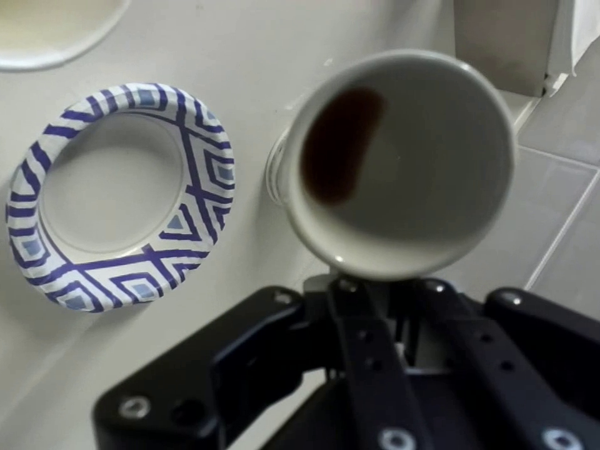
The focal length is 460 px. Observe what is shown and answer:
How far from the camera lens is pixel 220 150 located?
31.3 centimetres

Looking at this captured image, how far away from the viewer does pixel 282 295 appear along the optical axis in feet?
0.42

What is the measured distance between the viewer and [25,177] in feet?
0.73

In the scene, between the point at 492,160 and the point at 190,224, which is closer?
the point at 492,160

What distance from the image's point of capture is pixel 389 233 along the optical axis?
0.15 metres

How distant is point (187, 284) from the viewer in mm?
392

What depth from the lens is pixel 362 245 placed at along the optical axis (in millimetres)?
149

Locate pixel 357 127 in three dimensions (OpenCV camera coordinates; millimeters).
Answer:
(20, -34, 160)

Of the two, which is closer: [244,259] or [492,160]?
[492,160]

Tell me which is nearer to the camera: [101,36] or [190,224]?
[101,36]

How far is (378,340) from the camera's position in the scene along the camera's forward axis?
3.85 inches

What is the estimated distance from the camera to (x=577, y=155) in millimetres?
536

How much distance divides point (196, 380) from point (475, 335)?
59 millimetres

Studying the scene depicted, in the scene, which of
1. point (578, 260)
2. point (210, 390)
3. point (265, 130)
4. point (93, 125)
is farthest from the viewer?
point (578, 260)

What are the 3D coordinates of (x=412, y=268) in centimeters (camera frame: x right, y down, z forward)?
(3.3, 1.3, 13.7)

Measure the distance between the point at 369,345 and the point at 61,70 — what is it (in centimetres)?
24.0

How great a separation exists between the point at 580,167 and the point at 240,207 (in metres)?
0.39

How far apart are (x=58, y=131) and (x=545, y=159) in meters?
0.52

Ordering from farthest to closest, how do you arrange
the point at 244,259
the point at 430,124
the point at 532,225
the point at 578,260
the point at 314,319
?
the point at 532,225 → the point at 578,260 → the point at 244,259 → the point at 430,124 → the point at 314,319

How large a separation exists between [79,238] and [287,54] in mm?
215

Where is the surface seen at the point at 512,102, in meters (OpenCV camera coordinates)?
(0.261, -0.151, 0.578)

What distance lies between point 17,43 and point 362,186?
0.12 metres

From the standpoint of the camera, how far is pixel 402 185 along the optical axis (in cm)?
16.1
